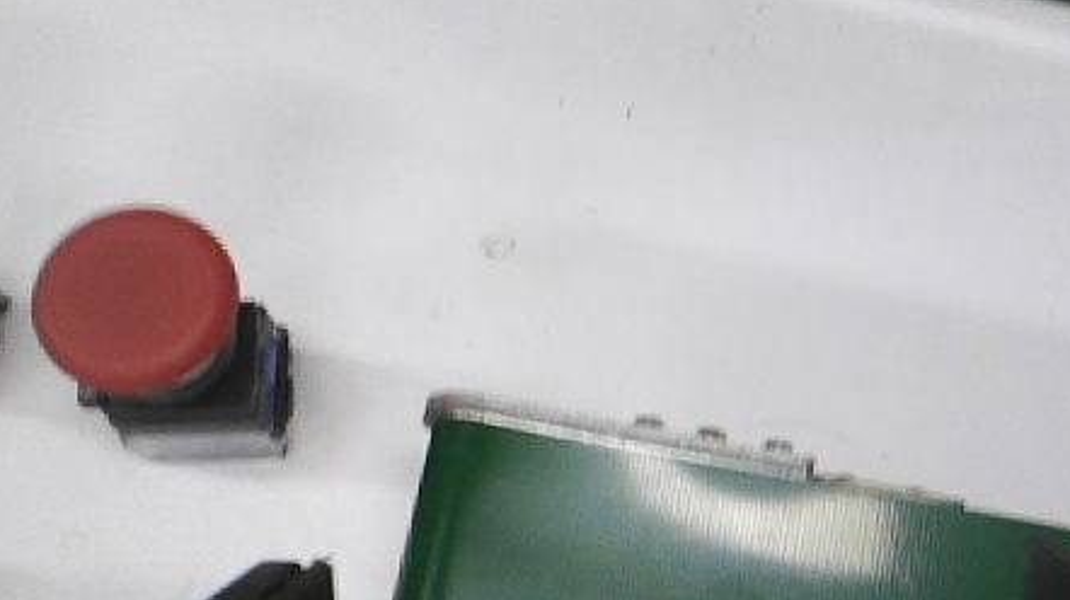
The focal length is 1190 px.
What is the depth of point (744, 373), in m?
0.32
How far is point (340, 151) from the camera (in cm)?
33.1
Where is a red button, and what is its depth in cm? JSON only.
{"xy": [134, 303], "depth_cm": 23.4}
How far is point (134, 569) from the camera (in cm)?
28.9
